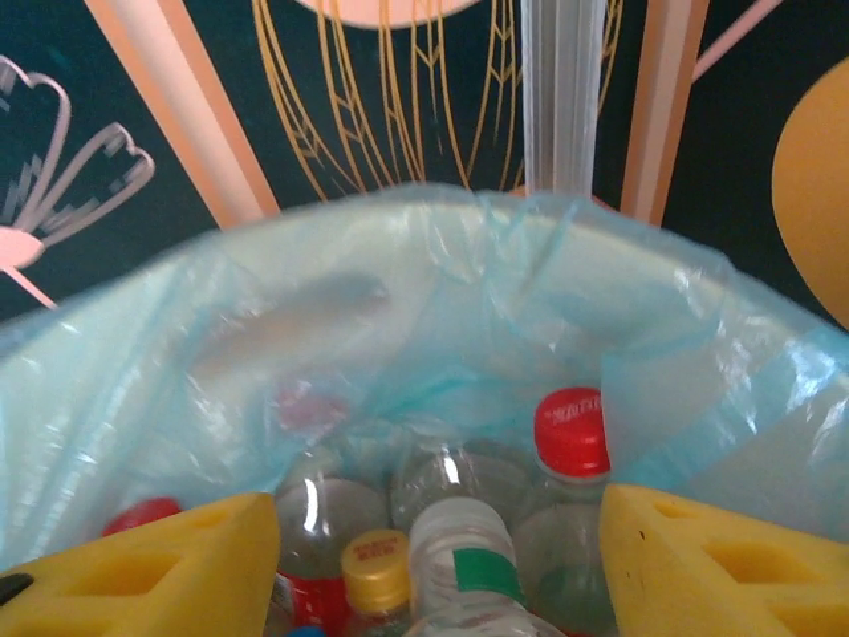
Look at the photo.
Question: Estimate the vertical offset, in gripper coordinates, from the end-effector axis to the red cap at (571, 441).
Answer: 0.039 meters down

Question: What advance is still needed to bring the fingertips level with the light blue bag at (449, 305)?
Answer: 0.113 meters

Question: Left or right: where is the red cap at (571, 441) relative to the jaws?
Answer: right

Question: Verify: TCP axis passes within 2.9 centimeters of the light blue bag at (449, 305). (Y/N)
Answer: Y

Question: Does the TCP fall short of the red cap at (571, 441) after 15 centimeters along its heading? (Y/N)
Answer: N

